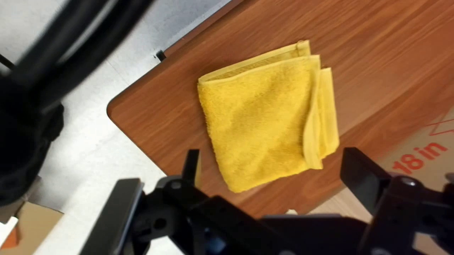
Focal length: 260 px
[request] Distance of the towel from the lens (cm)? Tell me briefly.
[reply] 34.3 centimeters or so.
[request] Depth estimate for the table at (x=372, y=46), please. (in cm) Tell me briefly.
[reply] That's 35.3 centimeters.
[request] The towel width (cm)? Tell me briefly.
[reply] Just about 17.5 centimeters.
